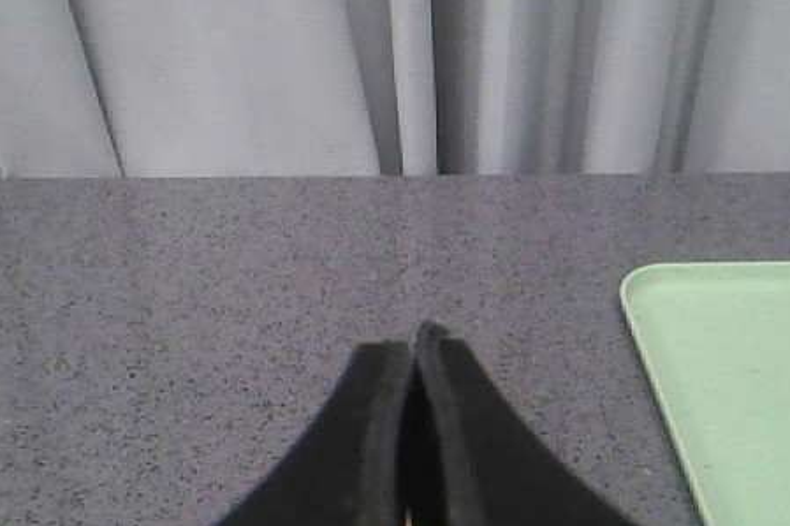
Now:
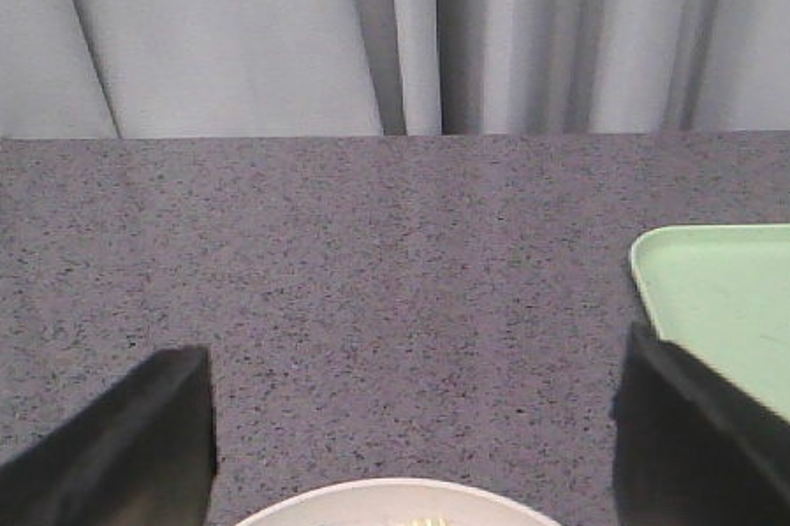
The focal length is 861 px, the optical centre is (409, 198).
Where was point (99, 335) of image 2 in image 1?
[100, 366]
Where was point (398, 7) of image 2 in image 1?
[396, 51]
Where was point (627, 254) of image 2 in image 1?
[618, 290]
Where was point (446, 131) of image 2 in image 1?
[442, 171]
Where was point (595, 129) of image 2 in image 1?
[588, 167]
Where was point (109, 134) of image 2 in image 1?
[113, 172]
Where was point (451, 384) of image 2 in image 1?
hidden
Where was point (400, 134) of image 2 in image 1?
[396, 174]
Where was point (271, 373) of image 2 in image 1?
[269, 404]
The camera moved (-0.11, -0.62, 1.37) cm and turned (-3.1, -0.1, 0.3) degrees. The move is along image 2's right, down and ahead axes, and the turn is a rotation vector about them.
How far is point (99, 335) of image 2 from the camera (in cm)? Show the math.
Same point in image 1: (100, 366)
Lens distortion: small
Corrected for the turn = (100, 366) rotated by (3.1, 0.1, -0.3) degrees = (105, 320)
Parallax in y = 320 - 335 = -15 px
Pixels from centre = 320 - 198 = 122 px
Depth = (focal length * move down - pixels from centre * move ahead) / parallax = (861 * (-0.62) - 122 * 1.37) / (-15) = (-533.82 - 167.14) / (-15) = -700.96 / (-15) = 46.7 cm
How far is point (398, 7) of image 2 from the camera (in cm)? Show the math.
Same point in image 1: (396, 51)
Lens distortion: small
Corrected for the turn = (396, 51) rotated by (3.1, 0.1, -0.3) degrees = (396, 3)
Parallax in y = 3 - 7 = -4 px, too small to triangulate
Depth by eye ≈ 59.0 cm
